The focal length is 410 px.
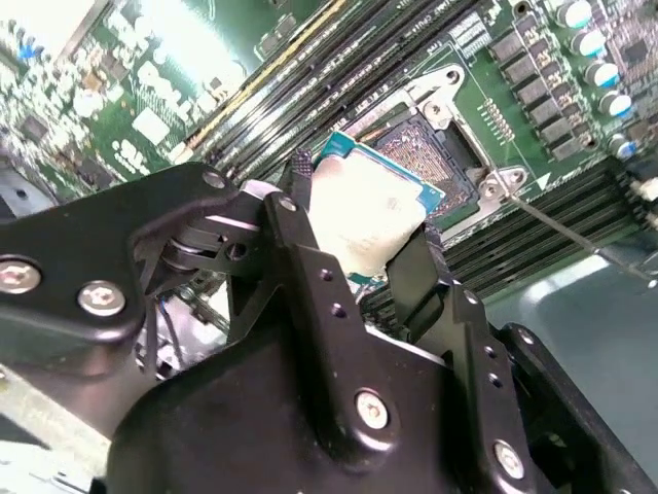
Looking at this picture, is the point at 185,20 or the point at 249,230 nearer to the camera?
the point at 249,230

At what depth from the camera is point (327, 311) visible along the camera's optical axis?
0.250ft

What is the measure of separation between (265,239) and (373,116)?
9.4cm

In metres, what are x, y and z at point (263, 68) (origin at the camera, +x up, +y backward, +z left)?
(0.072, -0.166, 0.026)

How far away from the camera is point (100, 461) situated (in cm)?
5.6

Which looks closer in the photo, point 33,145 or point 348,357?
point 348,357

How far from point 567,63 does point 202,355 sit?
0.896ft

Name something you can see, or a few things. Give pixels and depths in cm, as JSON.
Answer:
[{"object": "cpu", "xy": [360, 211], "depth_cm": 14.4}]

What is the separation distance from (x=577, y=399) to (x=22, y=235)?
11.8 cm

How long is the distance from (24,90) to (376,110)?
156mm

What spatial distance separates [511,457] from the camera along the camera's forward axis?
67mm

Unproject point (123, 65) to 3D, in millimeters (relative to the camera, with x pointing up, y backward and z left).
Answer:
(76, -170, 86)

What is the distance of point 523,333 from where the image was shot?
114 mm

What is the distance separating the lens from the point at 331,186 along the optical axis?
0.455 ft

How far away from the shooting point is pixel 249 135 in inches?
7.09

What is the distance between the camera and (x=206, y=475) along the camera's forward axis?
0.050 meters

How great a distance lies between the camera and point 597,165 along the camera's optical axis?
0.585ft

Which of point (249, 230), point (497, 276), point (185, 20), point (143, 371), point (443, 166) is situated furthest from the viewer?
point (497, 276)
